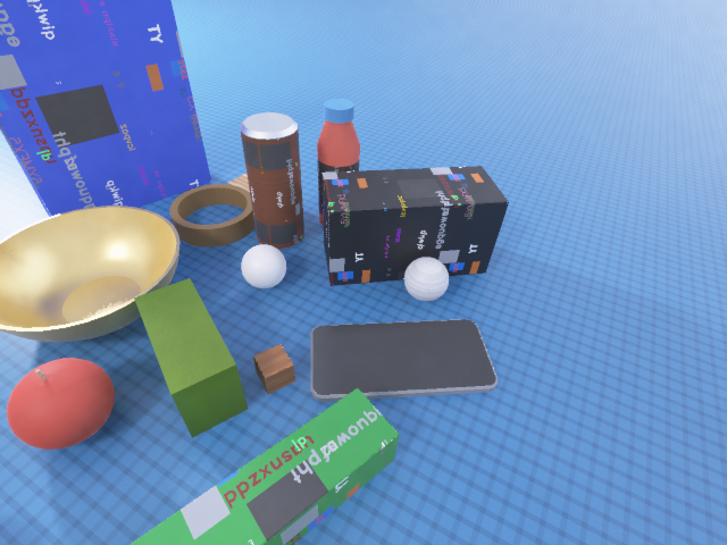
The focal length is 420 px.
**Question:** Find out if the spot at pixel (x=617, y=136) is farther than 0.4 m from the camera
(Y/N)
**Answer:** Y

**Question:** For this image, determine the depth of the block near (x=192, y=357). In m, please. Round it. Number only.
**Answer:** 0.28

**Question:** For this image, determine the depth of the spot at pixel (x=688, y=352). In m, please. Round it. Number only.
**Answer:** 0.38

**Question:** What distance is there between the block near (x=192, y=357) and the phone near (x=399, y=360) in m? Round it. Number only.
**Answer:** 0.16

**Question:** How far does the camera sit from the phone near (x=399, y=360) in m? Round it. Number only.
**Answer:** 0.35

**Question:** What's the 3D distance the box near (x=409, y=221) to the spot at pixel (x=267, y=124) in m? Round it. Number only.
**Answer:** 0.16

**Question:** What's the spatial distance between the spot at pixel (x=134, y=233) and the spot at pixel (x=442, y=219) in m? Round it. Number only.
**Answer:** 0.30

**Question:** distance camera the box near (x=409, y=221)
In m, please. Round it. Number only.
**Answer:** 0.38

